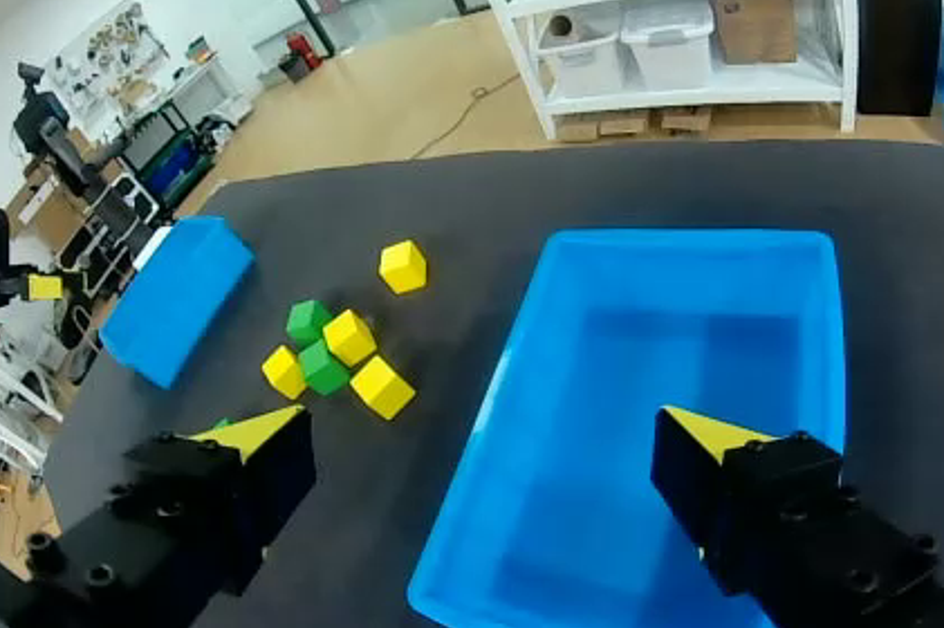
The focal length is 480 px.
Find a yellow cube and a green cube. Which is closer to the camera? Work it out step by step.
Yellow cube: at (377, 382), depth ≈ 32.1 cm
Green cube: at (321, 366), depth ≈ 35.5 cm
Comparison: 32.1 < 35.5
Answer: yellow cube
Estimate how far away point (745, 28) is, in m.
1.268
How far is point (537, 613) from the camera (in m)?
0.202
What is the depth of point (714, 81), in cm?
137.6
